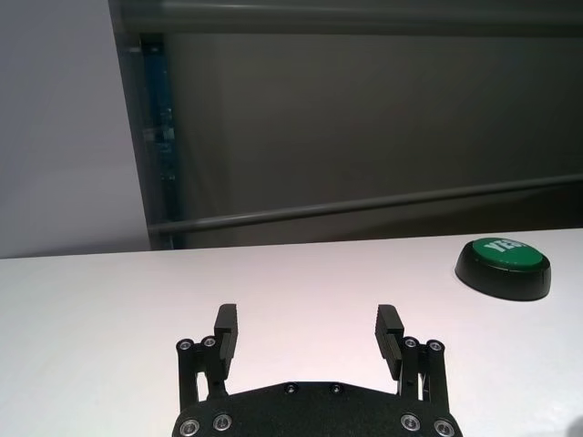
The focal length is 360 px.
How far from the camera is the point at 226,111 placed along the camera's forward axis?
76.6 centimetres

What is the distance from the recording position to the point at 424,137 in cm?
87.8

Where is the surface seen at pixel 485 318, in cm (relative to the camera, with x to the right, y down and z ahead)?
(17.9, 8.7, 32.0)

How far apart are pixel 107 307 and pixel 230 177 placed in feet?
1.60

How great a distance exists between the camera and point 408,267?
0.41 m

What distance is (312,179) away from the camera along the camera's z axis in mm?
854

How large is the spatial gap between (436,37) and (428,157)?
0.903 ft

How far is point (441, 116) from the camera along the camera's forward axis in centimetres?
86.4

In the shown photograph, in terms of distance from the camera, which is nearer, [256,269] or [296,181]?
[256,269]

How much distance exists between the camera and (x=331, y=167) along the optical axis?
2.805 ft

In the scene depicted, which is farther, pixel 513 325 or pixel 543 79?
pixel 543 79

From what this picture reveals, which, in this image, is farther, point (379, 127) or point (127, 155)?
point (379, 127)

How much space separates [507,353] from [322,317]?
152 mm

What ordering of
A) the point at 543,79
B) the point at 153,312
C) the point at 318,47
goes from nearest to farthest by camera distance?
the point at 153,312 → the point at 318,47 → the point at 543,79

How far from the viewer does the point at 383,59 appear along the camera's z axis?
77.4 centimetres

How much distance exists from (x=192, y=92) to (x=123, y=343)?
577 mm

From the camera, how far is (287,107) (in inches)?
30.82

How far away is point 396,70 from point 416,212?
329 mm

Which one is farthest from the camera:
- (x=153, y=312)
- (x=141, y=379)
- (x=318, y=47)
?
(x=318, y=47)

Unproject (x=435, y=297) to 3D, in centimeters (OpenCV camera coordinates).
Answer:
(14.7, 7.4, 35.1)

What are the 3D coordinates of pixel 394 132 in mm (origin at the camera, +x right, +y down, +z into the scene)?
(258, -215, 854)

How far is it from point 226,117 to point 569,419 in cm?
71.7

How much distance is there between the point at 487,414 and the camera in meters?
0.23
